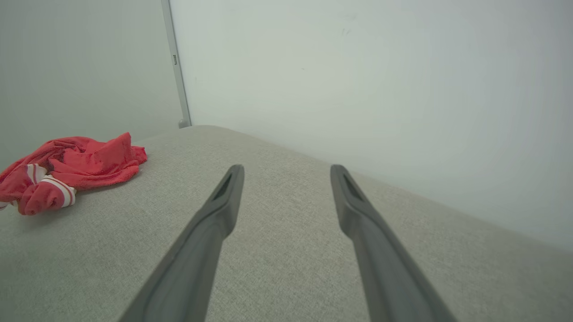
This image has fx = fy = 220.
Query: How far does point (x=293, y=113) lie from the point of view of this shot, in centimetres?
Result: 65.5 cm
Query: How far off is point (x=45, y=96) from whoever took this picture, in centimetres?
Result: 62.1 cm
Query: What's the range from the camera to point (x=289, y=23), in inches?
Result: 22.4 in
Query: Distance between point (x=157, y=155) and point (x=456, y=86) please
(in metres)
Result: 0.608 m
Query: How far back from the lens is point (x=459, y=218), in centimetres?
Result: 32.7 cm
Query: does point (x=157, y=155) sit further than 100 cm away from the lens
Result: No
